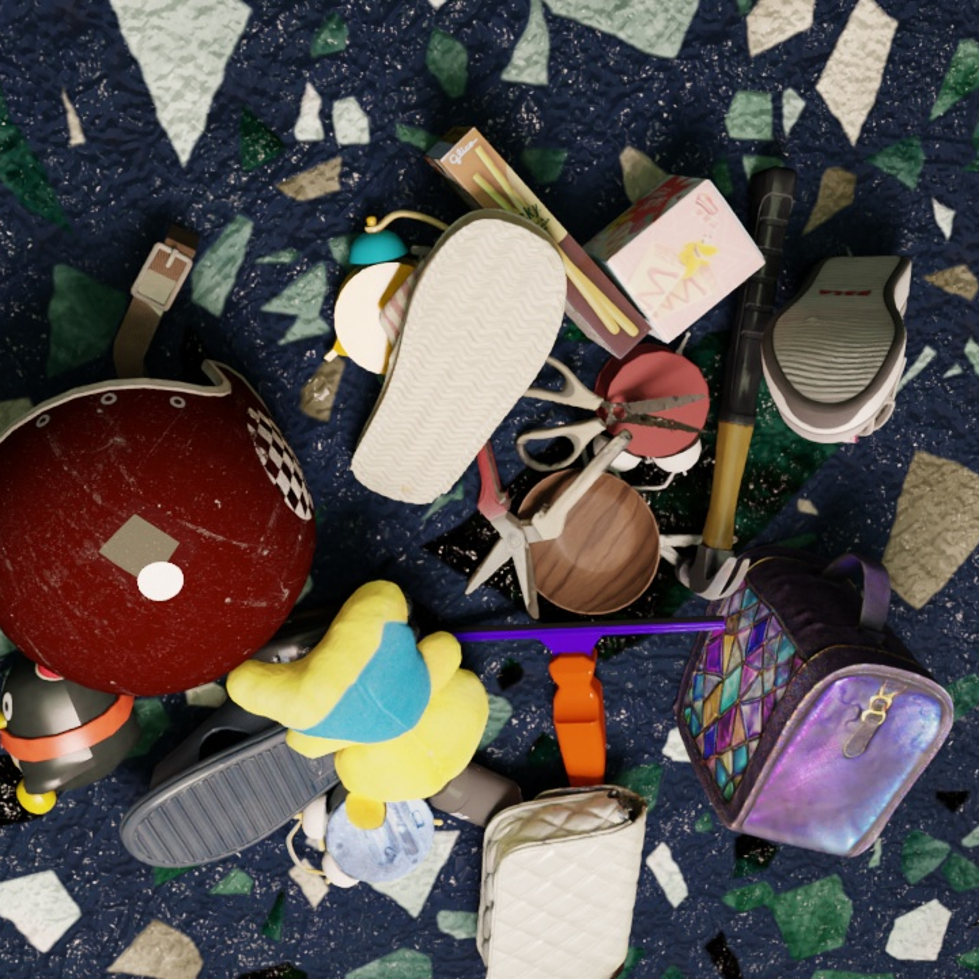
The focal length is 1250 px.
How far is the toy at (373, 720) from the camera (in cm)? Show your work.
Opposite edges: (226, 684), (488, 714)
Real size across the view ≈ 19.6 cm
Apparent size = √((488 − 226)² + (714 − 684)²) = 264 px
Depth = focal length × real size / apparent size = 1250 × 19.6 / 264 = 92.8 cm
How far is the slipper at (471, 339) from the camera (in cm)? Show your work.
Opposite edges: (516, 215), (416, 504)
Real size across the view ≈ 22.1 cm
Apparent size = √((516 − 416)² + (504 − 215)²) = 306 px
Depth = focal length × real size / apparent size = 1250 × 22.1 / 306 = 90.3 cm
